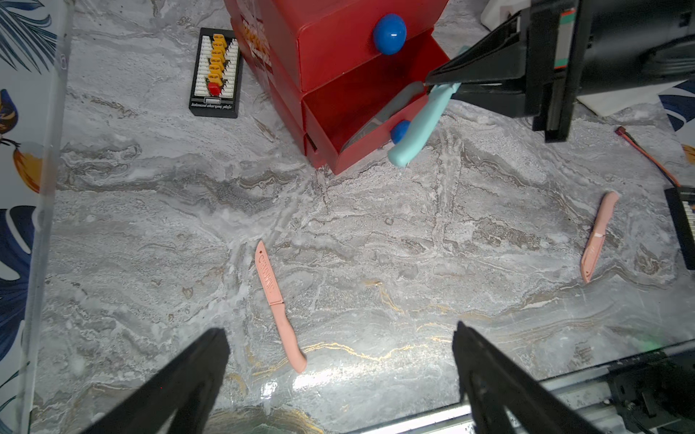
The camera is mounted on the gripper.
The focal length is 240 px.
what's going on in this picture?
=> a black robot gripper is holding a teal-handled knife at an open red drawer, with pink knives lying on a grey marbled surface.
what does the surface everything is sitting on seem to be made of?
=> it looks like polished marble or a marble-look material.
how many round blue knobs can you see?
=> two blue knobs
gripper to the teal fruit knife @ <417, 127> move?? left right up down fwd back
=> Right 6.0 centimeters, up 5.3 centimeters and forward 13.5 centimeters.
